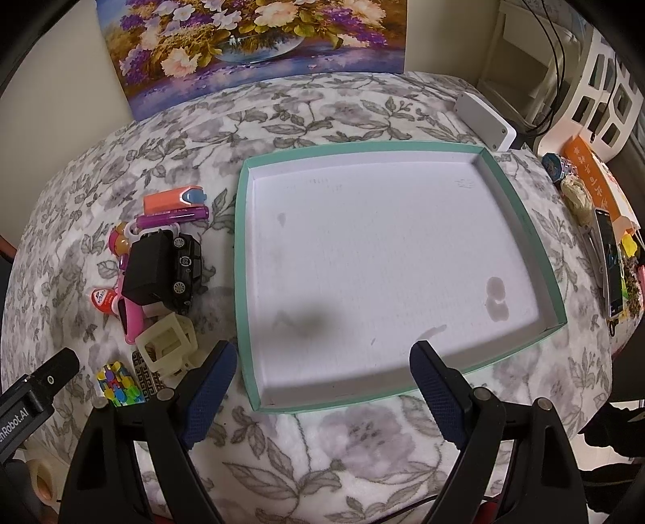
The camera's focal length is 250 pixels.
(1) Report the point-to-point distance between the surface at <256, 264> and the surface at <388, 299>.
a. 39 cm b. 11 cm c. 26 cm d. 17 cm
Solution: b
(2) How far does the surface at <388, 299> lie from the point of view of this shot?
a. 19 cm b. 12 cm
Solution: a
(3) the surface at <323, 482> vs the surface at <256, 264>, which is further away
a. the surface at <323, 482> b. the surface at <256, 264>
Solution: b
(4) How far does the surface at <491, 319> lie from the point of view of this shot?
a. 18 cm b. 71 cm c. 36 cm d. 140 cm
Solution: a
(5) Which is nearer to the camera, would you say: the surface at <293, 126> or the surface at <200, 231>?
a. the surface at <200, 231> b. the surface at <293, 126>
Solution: a
